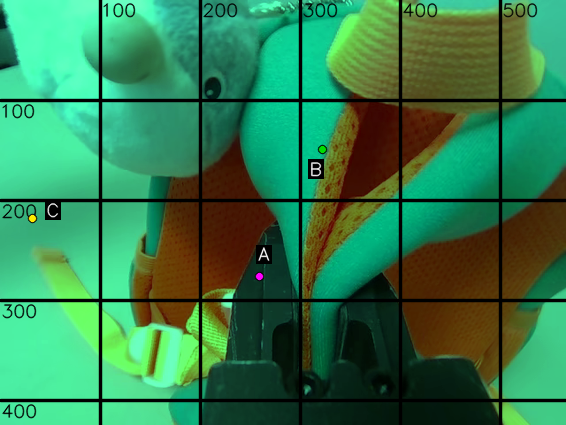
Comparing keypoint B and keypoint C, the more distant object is keypoint C.
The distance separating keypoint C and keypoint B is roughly 418 millimeters.
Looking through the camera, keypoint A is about 92 millimeters away.
